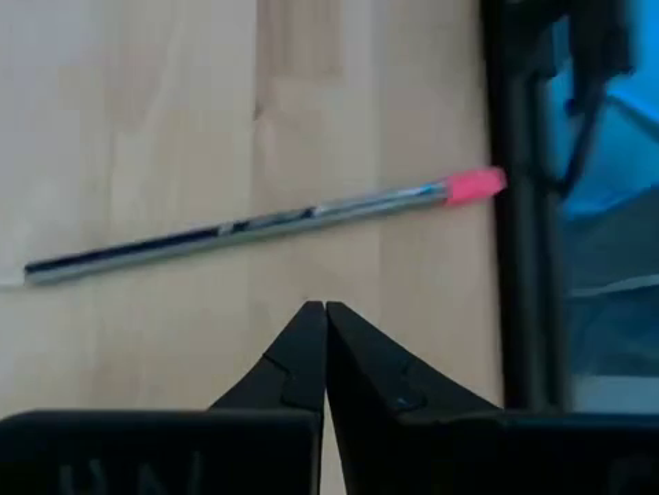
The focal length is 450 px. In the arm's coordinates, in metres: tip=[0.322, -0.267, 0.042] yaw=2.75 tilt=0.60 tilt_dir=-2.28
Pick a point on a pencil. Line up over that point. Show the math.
Pencil: pixel (250, 231)
Where the gripper would land: (284, 335)
Offset right in the picture ~ -0.012 m
Offset up in the picture ~ 0.035 m
Picture right, in the arm's axes = (cos(yaw), sin(yaw)) = (cos(2.75), sin(2.75)) = (-0.924, 0.382)
Picture up, in the arm's axes = (-sin(yaw), cos(yaw)) = (-0.382, -0.924)
Move = offset right * picture right + offset up * picture up = -0.012 * (-0.924, 0.382) + 0.035 * (-0.382, -0.924) = (-0.002, -0.037) m
New position = tip + move = (0.322, -0.267) + (-0.002, -0.037) = (0.320, -0.304) m
Length of the move = sqrt((-0.002)**2 + (-0.037)**2) = 0.037 m
Lined up already (within 0.02 m)? 0.037 >= 0.02, so no
